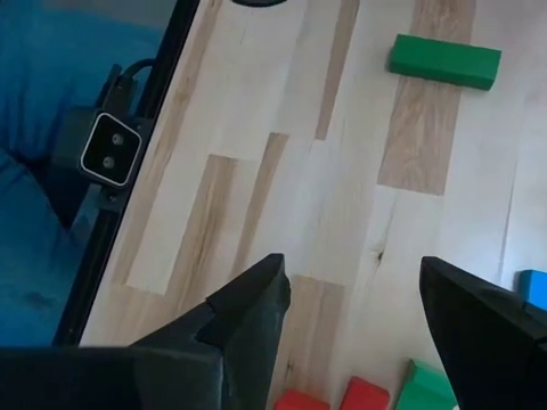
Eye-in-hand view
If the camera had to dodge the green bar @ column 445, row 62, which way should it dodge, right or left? left
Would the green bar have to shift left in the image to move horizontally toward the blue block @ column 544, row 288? no
